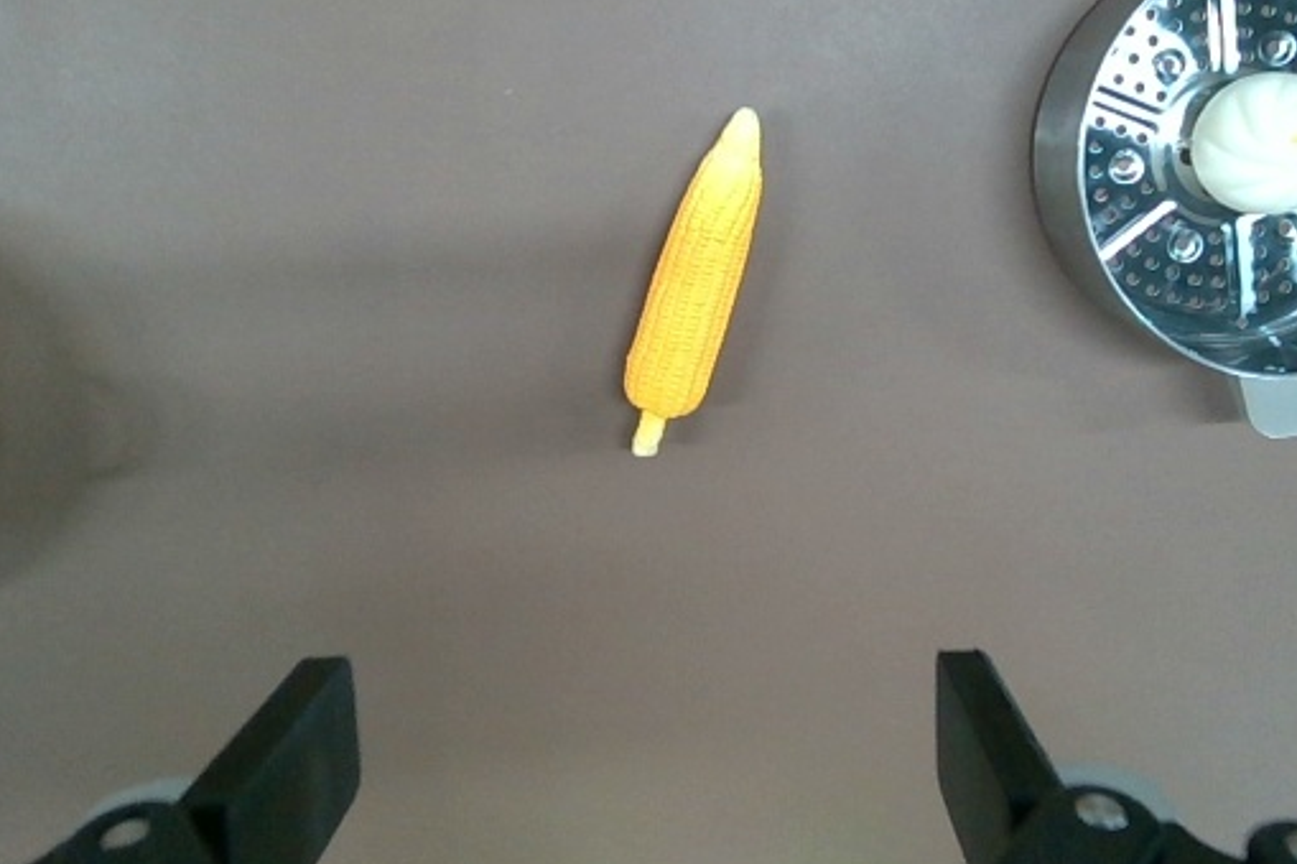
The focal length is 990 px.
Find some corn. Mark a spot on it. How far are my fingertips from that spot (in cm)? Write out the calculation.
Where the fingertips would meet: pixel (649, 668), depth ≈ 16.4 cm
Corn: pixel (694, 281), depth ≈ 55.4 cm
Forward = object depth - fingertip depth = 55.4 - 16.4 = 39.0 cm
Right of the fingertips ≈ 0.0 cm
Down from the fingertips ≈ -7.6 cm
Total distance = sqrt(forward^2 + right^2 + down^2) = sqrt(39.0^2 + 0.0^2 + (-7.6)^2) = 39.7 cm
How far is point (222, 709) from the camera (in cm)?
65.3
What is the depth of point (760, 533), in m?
0.626
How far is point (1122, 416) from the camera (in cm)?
60.9
